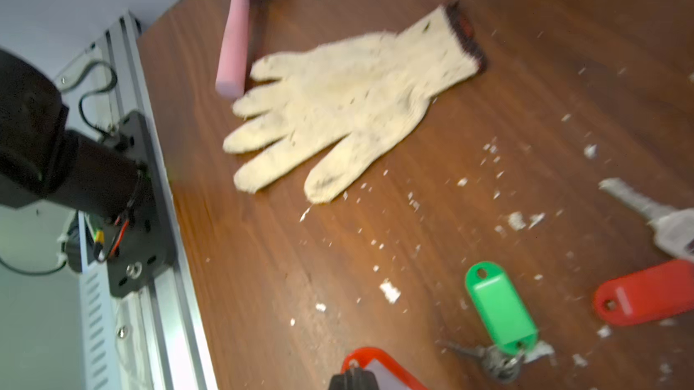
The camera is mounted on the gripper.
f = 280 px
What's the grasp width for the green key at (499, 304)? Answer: 24 millimeters
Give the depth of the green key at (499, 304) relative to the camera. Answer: 159 millimeters
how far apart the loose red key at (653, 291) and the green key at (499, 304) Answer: 67 millimeters
